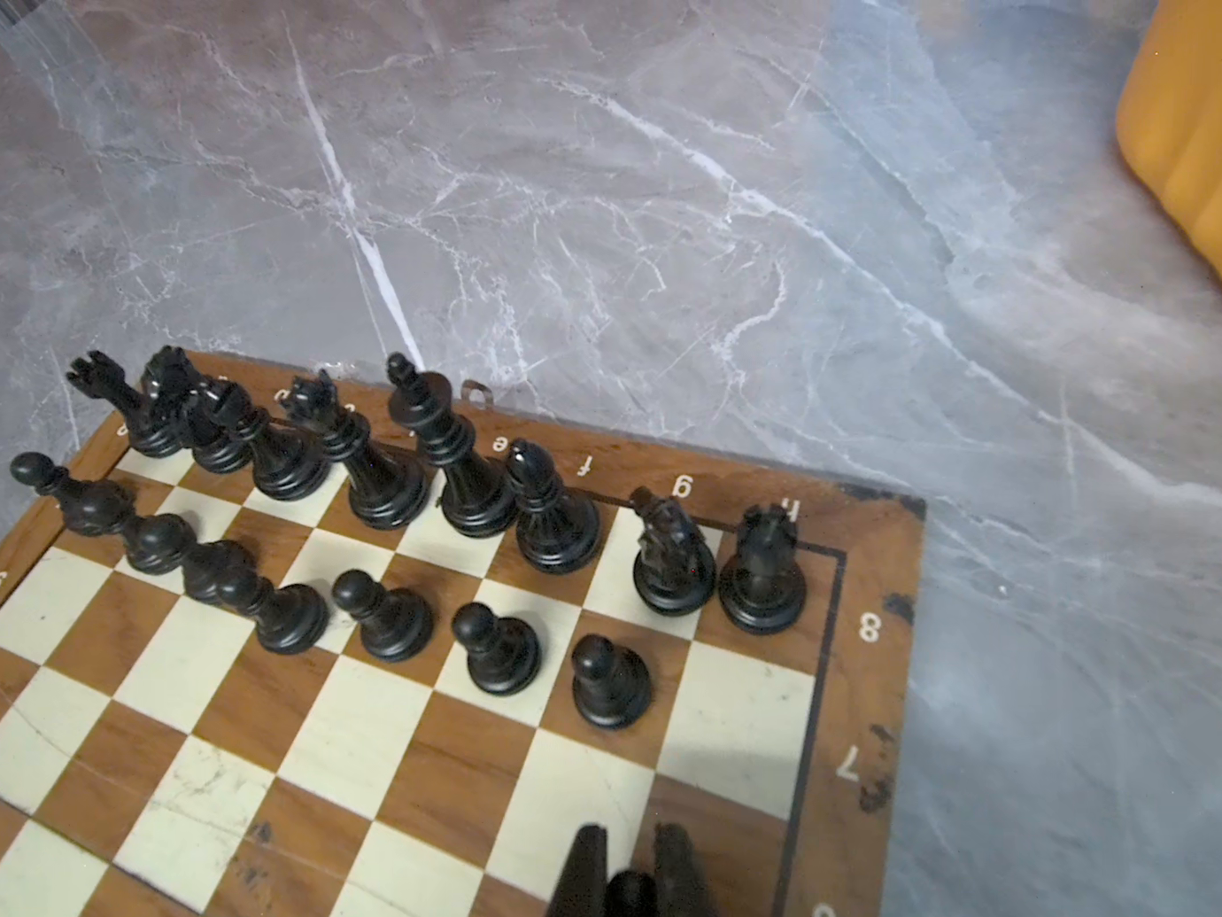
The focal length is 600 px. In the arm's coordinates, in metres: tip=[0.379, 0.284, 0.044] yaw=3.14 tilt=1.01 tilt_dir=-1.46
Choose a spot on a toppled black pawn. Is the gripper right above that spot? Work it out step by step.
Toppled black pawn: pixel (392, 614)
Spot straight below the gripper: (649, 864)
Error right in the picture ≈ -0.051 m
Error up in the picture ≈ 0.044 m
Picture right, in the arm's axes = (cos(yaw), sin(yaw)) = (cos(3.14), sin(3.14)) = (-1.000, 0.002)
Picture up, in the arm's axes = (-sin(yaw), cos(yaw)) = (-0.002, -1.000)
Move = error right × picture right + error up × picture up = -0.051 × (-1.000, 0.002) + 0.044 × (-0.002, -1.000) = (0.051, -0.044) m
Goal = tip + move = (0.379, 0.284) + (0.051, -0.044) = (0.430, 0.240) m
Length of the move = √(0.051² + (-0.044)²) = 0.067 m
Lined up (within 0.02 m)? 0.067 ≥ 0.02, so no
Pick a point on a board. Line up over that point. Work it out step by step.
Board: pixel (150, 839)
Spot straight below the gripper: (649, 864)
Error right in the picture ≈ -0.103 m
Error up in the picture ≈ 0.005 m
Picture right, in the arm's axes = (cos(yaw), sin(yaw)) = (cos(3.14), sin(3.14)) = (-1.000, 0.002)
Picture up, in the arm's axes = (-sin(yaw), cos(yaw)) = (-0.002, -1.000)
Move = error right × picture right + error up × picture up = -0.103 × (-1.000, 0.002) + 0.005 × (-0.002, -1.000) = (0.103, -0.005) m
Goal = tip + move = (0.379, 0.284) + (0.103, -0.005) = (0.482, 0.279) m
Length of the move = √(0.103² + (-0.005)²) = 0.103 m
Lined up already (within 0.02 m)? 0.103 ≥ 0.02, so no
